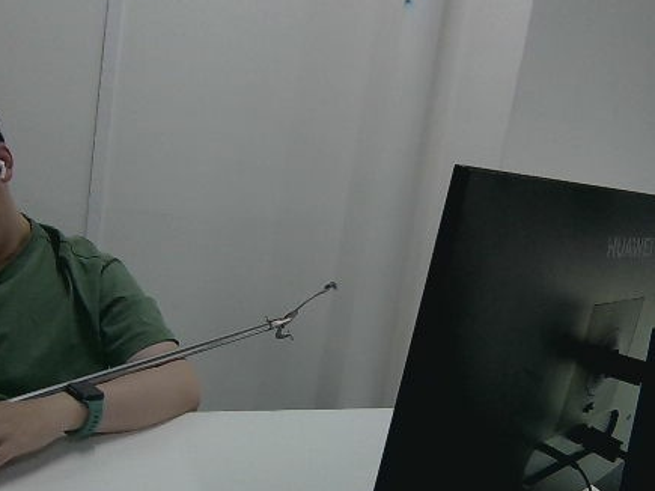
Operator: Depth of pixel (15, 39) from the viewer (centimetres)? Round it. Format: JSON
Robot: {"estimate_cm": 199}
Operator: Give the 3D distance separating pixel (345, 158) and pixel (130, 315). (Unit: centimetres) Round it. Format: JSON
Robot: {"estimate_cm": 137}
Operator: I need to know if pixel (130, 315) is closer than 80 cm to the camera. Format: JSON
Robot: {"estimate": false}
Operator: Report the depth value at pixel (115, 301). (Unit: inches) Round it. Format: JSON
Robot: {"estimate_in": 46}
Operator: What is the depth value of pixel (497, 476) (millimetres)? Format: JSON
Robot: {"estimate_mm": 553}
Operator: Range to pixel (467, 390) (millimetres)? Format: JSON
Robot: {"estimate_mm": 484}
